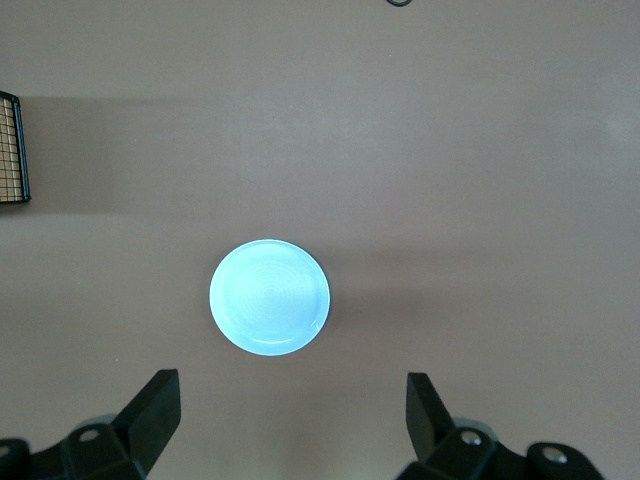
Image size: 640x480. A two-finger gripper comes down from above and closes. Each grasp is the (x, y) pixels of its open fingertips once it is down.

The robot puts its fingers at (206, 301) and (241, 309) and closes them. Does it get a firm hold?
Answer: Yes

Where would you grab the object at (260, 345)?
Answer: [[211, 266], [239, 281]]

